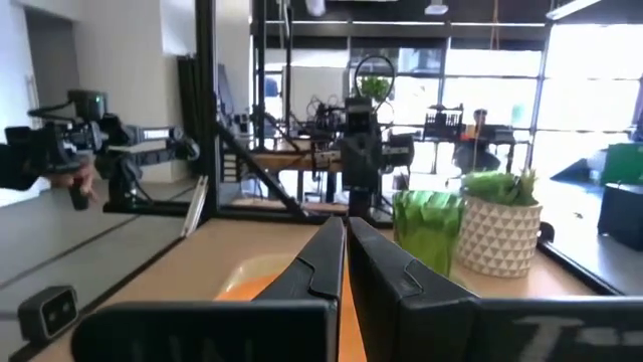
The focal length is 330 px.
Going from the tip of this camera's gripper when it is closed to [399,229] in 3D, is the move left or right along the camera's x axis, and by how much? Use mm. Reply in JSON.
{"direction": "right", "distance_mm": 96}

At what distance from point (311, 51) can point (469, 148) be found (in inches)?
104.53

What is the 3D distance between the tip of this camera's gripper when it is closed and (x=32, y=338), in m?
0.438

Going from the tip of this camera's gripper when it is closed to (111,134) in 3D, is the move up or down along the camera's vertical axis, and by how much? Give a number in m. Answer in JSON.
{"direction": "up", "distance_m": 0.135}

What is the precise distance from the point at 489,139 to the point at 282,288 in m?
4.534

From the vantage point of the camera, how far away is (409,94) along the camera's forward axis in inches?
191.94

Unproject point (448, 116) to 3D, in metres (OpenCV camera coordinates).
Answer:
(1.693, -0.852, 4.259)

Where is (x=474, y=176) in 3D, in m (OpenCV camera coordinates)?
(0.283, -0.008, 0.591)

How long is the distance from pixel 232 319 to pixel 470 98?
214.31 inches

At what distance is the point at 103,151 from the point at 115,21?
425.4 centimetres

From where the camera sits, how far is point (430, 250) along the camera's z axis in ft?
1.348

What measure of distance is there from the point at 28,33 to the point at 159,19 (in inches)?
57.60

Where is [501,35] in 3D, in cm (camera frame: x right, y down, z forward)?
(264.0, -210.3, 467.0)

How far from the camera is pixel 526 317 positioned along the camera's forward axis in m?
0.035

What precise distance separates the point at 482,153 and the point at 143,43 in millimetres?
4498

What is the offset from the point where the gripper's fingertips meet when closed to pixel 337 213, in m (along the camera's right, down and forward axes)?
(0.033, 0.063, 0.709)

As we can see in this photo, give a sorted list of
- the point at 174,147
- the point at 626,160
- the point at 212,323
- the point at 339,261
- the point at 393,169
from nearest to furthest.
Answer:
the point at 212,323 → the point at 339,261 → the point at 393,169 → the point at 174,147 → the point at 626,160

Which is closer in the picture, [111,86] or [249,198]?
[249,198]

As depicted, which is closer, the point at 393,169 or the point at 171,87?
the point at 393,169

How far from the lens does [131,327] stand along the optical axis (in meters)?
0.034

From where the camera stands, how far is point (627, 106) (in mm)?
4633

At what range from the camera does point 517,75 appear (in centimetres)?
472.3

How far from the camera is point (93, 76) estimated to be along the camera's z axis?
4.145 meters

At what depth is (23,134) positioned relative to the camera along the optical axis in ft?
2.066

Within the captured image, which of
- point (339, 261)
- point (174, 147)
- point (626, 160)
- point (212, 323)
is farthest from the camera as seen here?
point (626, 160)

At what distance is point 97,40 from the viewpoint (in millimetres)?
4069

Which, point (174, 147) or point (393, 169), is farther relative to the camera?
point (174, 147)
